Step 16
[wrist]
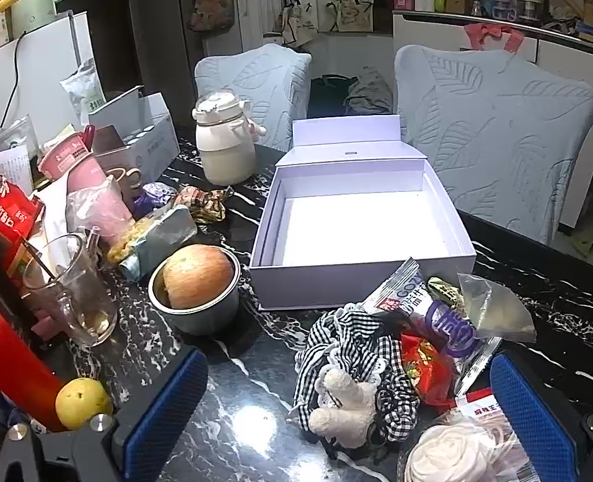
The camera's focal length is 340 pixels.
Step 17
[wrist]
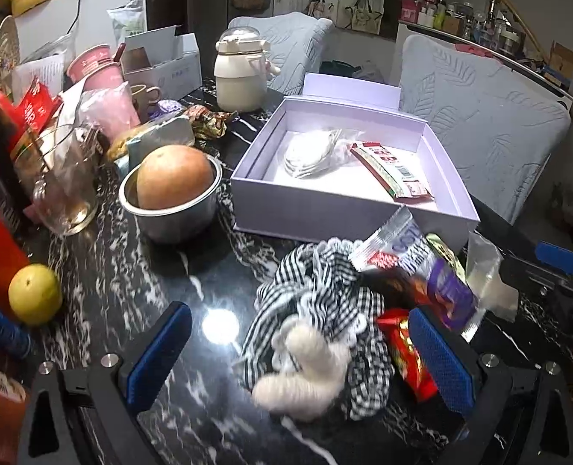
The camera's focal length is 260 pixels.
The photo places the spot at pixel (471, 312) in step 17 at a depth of 14.5 centimeters.
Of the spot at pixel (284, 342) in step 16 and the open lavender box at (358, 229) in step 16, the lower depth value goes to the spot at pixel (284, 342) in step 16.
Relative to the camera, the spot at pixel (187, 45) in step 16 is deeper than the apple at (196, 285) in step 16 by 234.1 centimeters.
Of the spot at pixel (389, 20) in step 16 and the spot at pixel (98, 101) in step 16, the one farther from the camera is the spot at pixel (389, 20) in step 16.
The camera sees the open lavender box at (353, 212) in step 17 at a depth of 20.5 centimeters.
